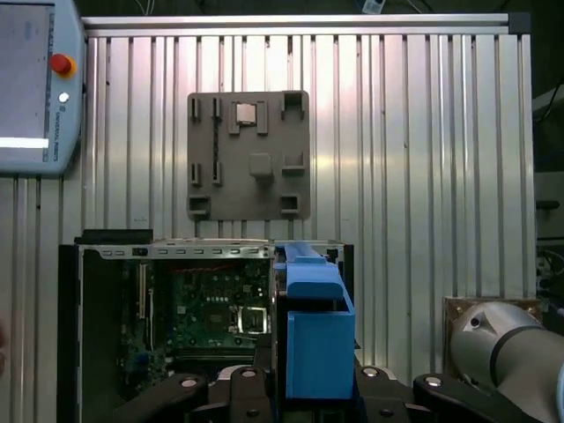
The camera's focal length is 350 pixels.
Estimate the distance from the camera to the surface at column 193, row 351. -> 572mm
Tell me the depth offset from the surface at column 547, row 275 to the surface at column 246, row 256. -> -961mm
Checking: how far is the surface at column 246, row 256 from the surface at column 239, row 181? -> 201mm
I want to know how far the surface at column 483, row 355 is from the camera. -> 507mm
